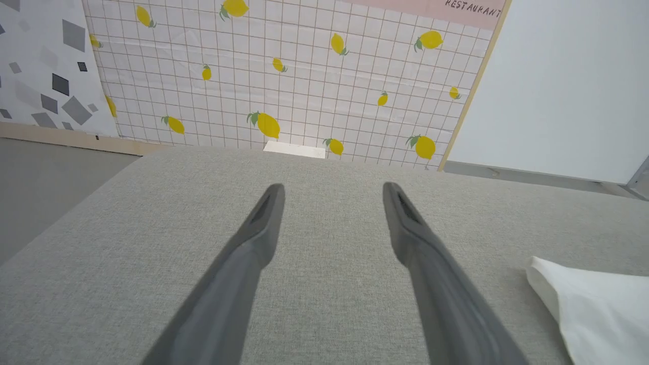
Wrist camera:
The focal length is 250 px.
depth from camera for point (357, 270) 23.5 centimeters
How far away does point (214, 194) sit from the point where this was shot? 31.6 centimeters
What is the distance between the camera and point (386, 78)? 82.3 centimeters
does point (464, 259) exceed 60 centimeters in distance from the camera no
